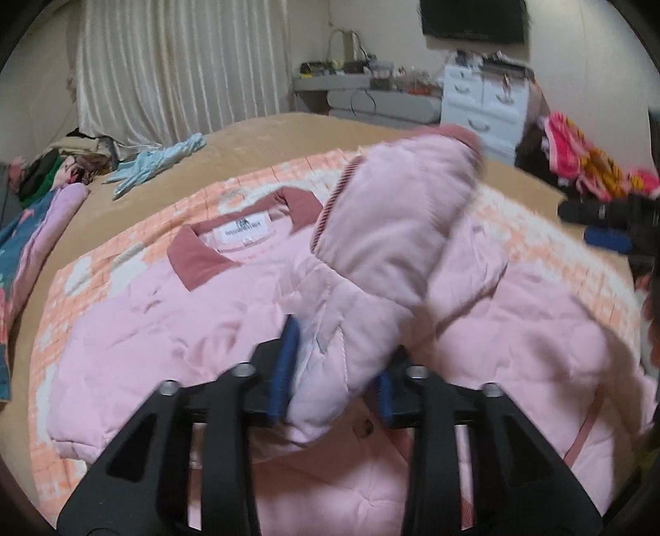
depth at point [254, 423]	2.5 inches.
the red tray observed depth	Can't see any red tray.
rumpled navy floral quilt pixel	Not visible.
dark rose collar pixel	[198, 264]
